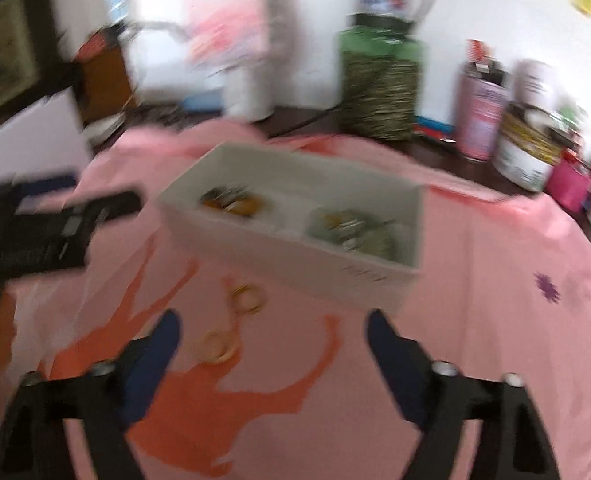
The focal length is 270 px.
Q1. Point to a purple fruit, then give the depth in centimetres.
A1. Not in this picture

Q2. Which one is closer to the lens, the point at (364, 94) or the point at (373, 287), in this image?
A2. The point at (373, 287)

